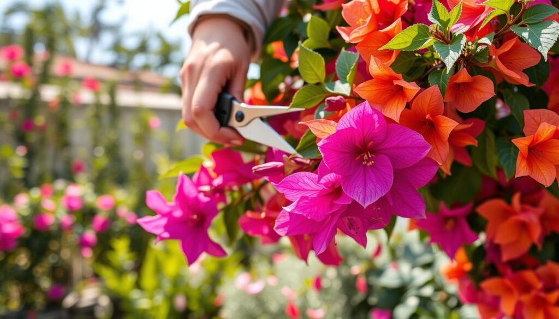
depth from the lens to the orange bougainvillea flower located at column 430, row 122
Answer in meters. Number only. 0.607
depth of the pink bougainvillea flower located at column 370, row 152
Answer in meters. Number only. 0.587
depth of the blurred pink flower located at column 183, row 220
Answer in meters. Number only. 0.752
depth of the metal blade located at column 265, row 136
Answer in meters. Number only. 0.726
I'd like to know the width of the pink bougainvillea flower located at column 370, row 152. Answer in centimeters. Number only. 7.9
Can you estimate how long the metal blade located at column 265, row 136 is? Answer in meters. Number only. 0.066
